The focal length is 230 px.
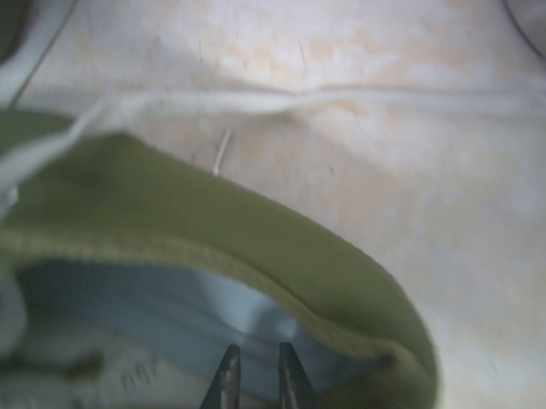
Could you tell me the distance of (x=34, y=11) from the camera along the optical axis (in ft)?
0.42

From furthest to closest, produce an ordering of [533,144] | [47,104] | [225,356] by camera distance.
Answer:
[47,104]
[533,144]
[225,356]

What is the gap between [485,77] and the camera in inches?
4.28

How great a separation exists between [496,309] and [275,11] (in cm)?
16.9

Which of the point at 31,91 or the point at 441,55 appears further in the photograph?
the point at 31,91

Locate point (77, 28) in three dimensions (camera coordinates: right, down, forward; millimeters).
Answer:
(-109, -91, 127)

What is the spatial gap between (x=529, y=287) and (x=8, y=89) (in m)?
0.29

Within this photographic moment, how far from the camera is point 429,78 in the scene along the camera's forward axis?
0.11 metres

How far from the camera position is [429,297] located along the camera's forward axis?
0.12 meters

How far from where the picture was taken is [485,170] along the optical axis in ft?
0.36

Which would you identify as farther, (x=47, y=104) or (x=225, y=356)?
(x=47, y=104)

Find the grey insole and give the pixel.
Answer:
(166, 301)

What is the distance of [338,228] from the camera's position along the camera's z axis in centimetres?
11.9

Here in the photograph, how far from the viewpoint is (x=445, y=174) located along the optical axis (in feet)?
0.37

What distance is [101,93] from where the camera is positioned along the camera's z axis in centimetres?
12.8

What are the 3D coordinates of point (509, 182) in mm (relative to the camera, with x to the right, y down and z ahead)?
(105, -9, 110)

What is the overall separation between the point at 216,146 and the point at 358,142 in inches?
2.81

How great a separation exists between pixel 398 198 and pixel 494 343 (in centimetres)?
7.8
